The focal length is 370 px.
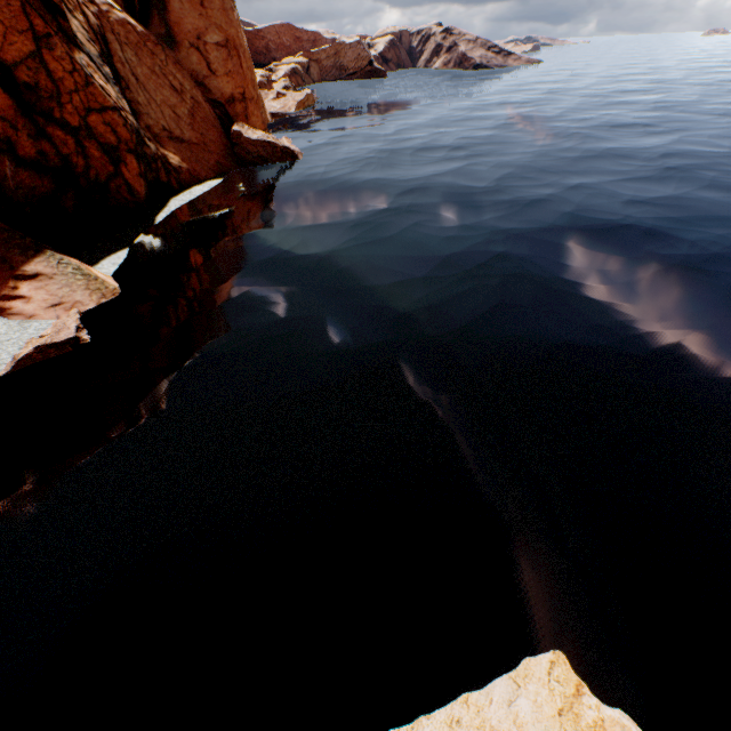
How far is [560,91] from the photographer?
187 feet

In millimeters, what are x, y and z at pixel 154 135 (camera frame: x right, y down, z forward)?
(-13991, -15280, 24266)

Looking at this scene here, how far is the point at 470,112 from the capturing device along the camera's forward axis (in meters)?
46.1

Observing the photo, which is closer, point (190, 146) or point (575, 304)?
point (575, 304)

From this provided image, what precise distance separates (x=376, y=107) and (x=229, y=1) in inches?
949

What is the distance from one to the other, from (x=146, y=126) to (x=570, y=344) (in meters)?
28.4

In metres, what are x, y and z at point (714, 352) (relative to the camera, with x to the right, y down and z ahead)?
(10.31, -0.39, 10.80)

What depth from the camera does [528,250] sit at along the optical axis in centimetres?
1636

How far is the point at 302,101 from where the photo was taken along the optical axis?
55.1 m

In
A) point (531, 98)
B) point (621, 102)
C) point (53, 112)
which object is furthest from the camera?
point (531, 98)

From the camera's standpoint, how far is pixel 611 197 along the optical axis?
68.9 ft

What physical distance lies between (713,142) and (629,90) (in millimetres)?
35600

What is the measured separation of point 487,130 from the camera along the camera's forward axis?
3700 cm

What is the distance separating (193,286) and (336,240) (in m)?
7.08

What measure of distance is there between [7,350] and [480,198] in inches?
913

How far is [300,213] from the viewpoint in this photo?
70.3ft

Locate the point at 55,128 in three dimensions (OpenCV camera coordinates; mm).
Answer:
(-15351, -11733, 18094)

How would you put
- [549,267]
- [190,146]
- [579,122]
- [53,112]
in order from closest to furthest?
1. [549,267]
2. [53,112]
3. [190,146]
4. [579,122]

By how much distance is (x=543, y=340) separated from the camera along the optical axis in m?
11.6

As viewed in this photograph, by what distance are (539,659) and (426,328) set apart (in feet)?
29.2

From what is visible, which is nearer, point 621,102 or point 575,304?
point 575,304

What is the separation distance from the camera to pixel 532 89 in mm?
60719
